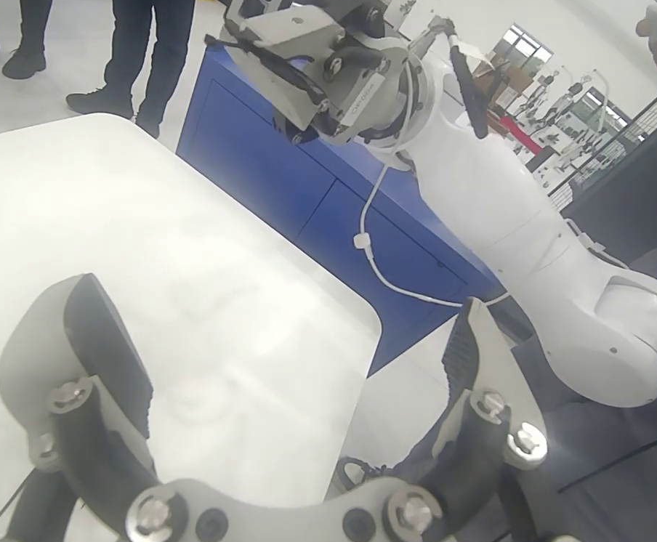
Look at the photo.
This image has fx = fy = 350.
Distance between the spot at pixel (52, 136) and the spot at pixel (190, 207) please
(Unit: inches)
~8.6 inches
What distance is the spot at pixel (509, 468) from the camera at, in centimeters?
It's 8.0 centimeters away.
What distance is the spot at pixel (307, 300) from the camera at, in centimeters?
The depth is 52.7 centimeters.
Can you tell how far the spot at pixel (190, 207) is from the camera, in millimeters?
I'd estimate 526 millimeters.
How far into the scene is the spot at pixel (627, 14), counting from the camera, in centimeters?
470.1 centimeters from the camera.
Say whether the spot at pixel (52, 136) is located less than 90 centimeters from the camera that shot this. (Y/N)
Y
